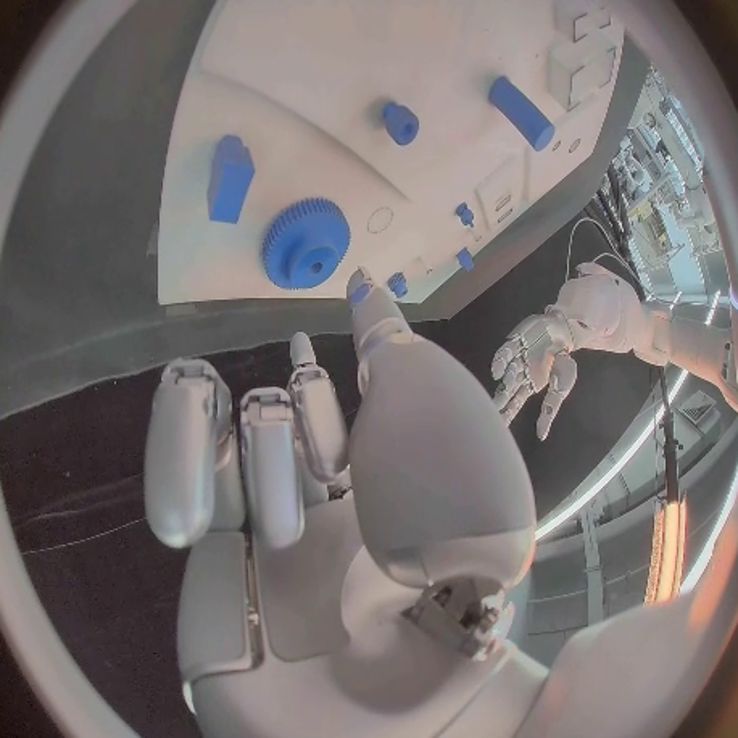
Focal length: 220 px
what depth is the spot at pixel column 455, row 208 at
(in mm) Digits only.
190
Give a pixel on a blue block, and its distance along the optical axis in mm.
column 231, row 178, 56 millimetres
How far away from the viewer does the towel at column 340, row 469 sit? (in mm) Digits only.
No towel in view.
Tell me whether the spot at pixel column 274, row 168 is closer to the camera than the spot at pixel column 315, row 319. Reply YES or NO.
YES.
